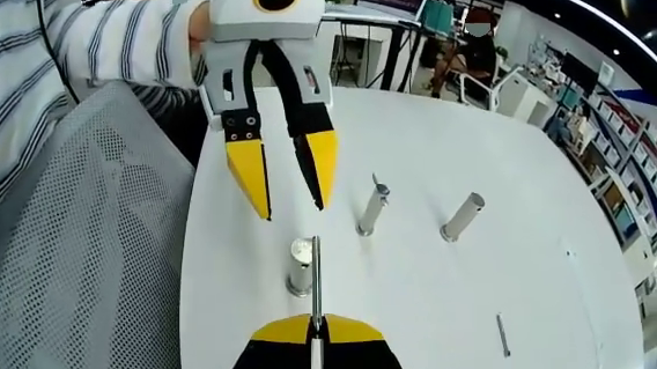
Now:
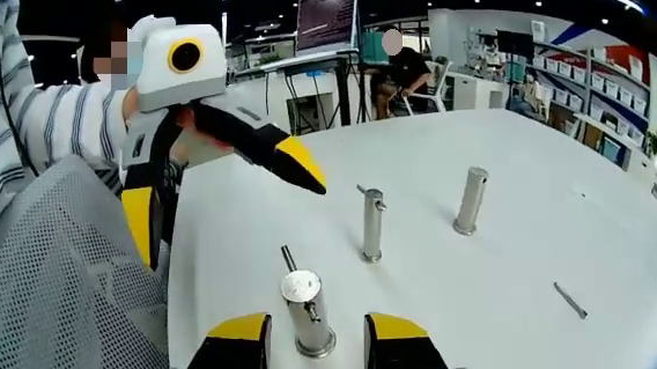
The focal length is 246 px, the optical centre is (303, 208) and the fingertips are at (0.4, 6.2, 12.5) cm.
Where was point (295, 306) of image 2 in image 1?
[296, 261]
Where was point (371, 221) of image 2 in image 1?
[373, 209]
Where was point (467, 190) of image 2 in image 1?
[461, 210]
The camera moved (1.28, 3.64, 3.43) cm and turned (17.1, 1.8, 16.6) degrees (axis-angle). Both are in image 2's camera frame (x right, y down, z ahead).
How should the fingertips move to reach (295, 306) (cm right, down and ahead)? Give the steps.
Match in image 1: (296, 261)
Lens distortion: small
Corrected for the turn = (296, 261) rotated by (-17.1, -1.8, -16.6) degrees = (316, 346)
Disparity in y = 346 − 306 = 40 px
Pixels from centre = 346 − 208 = 138 px
Depth = (focal length × move down − pixels from centre × move ahead) ÷ disparity = (246 × 3.64 − 138 × 3.43) ÷ 40 = (895.44 − 473.34) ÷ 40 = 422.1 ÷ 40 = 10.6 cm
Right of the camera ≈ -0.4 cm
Down from the camera ≈ 4.5 cm
Offset = (right, down, depth) − fingertips = (-0.4, 4.5, 10.6) − (0.4, 6.2, 12.5) = (-0.8, -1.7, -1.9) cm
Between the fingers? maybe
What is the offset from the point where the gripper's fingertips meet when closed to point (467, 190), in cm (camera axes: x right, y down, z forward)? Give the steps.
Match in image 1: (461, 210)
Lens distortion: too large to triangulate
Depth by eye ≈ 19.1 cm
Right of the camera ≈ 15.2 cm
Down from the camera ≈ -1.6 cm
Offset = (right, down, depth) − fingertips = (15.2, -1.6, 19.1) − (0.4, 6.2, 12.5) = (14.8, -7.8, 6.6) cm
Between the fingers? no
